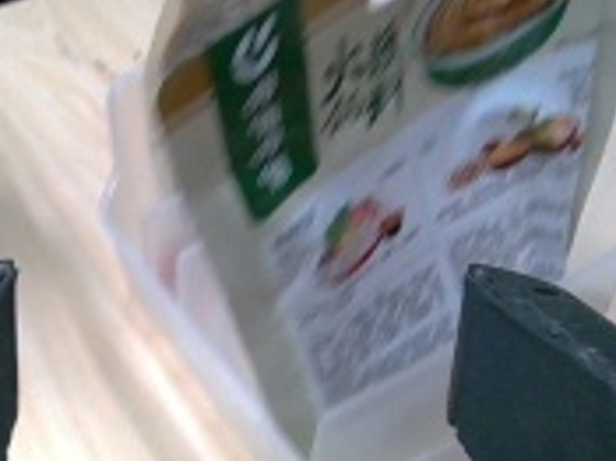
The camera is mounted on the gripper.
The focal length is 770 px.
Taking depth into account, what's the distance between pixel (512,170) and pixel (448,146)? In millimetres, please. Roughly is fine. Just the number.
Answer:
23
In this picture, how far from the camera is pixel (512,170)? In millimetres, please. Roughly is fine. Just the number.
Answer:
216
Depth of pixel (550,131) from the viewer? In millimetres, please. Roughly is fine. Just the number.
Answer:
214
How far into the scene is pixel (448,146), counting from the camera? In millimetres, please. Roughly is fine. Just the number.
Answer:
203
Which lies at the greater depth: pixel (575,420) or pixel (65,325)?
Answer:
pixel (65,325)
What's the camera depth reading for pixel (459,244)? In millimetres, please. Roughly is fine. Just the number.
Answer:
221
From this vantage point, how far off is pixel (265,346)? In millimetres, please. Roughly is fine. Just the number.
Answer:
202
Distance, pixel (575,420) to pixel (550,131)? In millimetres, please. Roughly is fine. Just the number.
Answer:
143
